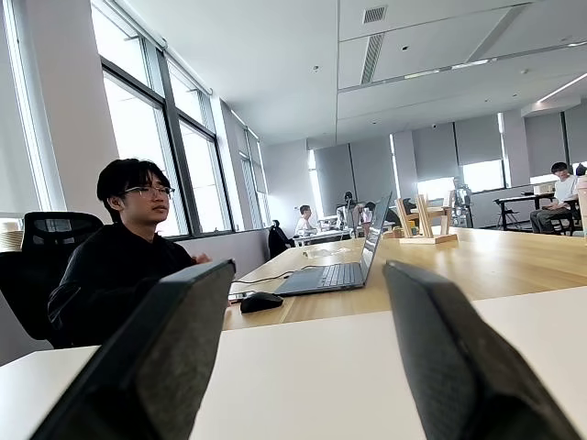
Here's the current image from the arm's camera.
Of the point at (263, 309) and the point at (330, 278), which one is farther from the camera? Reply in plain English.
I'd go with the point at (330, 278).
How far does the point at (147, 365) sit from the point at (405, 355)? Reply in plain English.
They're about 2.6 inches apart.
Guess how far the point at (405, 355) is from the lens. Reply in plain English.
Somewhere near 3.2 inches.
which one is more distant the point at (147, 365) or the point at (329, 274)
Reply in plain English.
The point at (329, 274), it's more distant.
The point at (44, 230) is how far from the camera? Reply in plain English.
I'd say 39.9 inches.
